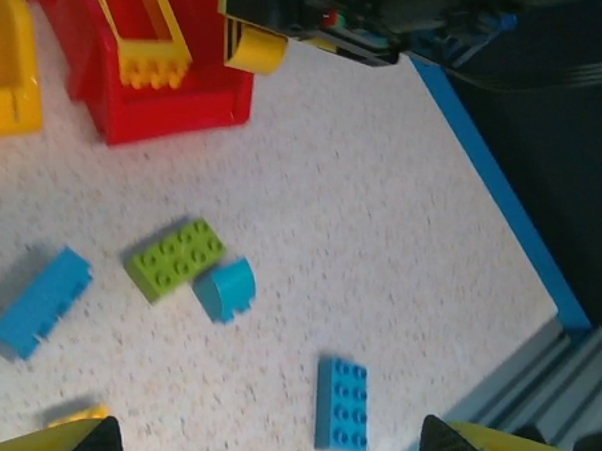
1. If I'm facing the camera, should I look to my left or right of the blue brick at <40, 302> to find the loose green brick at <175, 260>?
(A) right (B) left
(B) left
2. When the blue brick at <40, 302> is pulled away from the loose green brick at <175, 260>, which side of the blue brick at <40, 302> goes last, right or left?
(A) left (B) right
(B) right
